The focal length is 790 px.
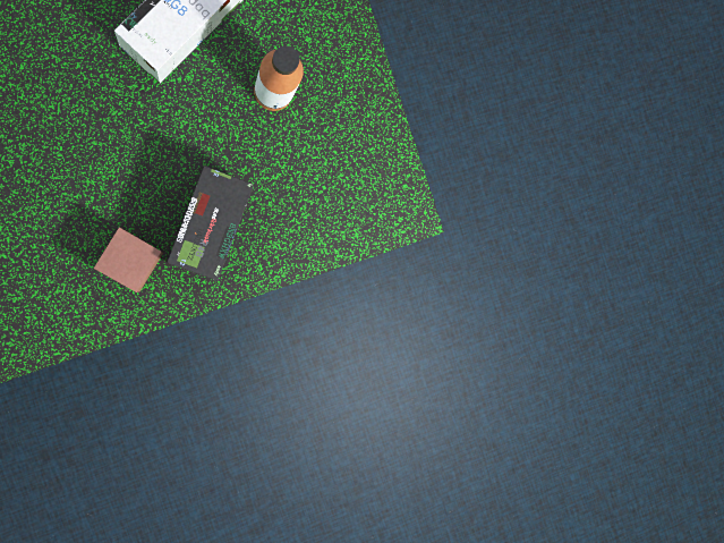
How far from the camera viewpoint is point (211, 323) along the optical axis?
6.278ft

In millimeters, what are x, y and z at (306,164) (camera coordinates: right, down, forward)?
(-74, -141, 1049)

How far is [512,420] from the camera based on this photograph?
6.772ft

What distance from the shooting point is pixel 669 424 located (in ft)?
7.062

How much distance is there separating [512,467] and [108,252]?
1418 millimetres

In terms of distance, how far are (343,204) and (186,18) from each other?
30.6 centimetres

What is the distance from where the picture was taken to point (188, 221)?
944 millimetres

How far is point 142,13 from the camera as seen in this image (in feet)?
3.099

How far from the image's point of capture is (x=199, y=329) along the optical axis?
190.8 cm

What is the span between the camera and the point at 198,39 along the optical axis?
3.277 ft

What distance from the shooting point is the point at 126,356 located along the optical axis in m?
1.874

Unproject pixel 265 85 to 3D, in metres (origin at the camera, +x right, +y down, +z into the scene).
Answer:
(-0.114, -0.220, 0.936)

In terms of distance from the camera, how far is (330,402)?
1.970 metres

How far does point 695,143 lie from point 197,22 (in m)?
1.651

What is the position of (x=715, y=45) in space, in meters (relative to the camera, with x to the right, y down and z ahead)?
(0.979, -0.625, 2.191)
